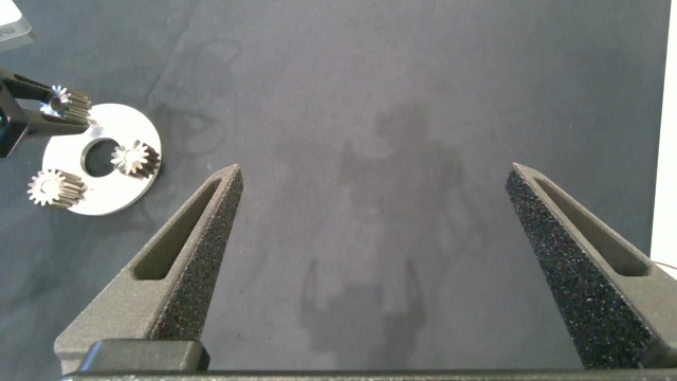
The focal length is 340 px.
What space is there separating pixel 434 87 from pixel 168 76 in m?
0.340

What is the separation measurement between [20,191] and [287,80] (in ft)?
1.142

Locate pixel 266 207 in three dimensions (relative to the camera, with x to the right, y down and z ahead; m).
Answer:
(-0.089, 0.020, 0.398)

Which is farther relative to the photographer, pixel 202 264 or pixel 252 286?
pixel 252 286

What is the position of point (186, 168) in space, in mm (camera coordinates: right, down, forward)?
(-188, -27, 412)

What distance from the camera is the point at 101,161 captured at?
415 mm

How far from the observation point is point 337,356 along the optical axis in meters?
0.361

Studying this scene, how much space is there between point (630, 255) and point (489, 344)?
0.323m

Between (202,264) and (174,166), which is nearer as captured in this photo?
(202,264)

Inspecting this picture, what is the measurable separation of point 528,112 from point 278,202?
1.048 ft

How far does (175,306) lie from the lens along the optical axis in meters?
0.074

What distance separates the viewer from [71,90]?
36.1 centimetres

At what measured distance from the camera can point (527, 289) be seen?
14.57 inches

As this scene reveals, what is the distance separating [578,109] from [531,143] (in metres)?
0.076

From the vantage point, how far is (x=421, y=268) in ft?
1.242

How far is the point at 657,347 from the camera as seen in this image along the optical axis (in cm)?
6.5

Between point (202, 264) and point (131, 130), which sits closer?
point (202, 264)

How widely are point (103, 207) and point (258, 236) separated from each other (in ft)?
0.595

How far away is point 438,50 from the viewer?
0.438m

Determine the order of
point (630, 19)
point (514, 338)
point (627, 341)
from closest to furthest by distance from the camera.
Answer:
1. point (627, 341)
2. point (514, 338)
3. point (630, 19)

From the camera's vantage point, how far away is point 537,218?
105mm

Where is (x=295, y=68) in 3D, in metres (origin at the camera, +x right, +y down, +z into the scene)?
(-0.061, -0.157, 0.438)

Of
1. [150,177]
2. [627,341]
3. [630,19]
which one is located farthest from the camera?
[630,19]
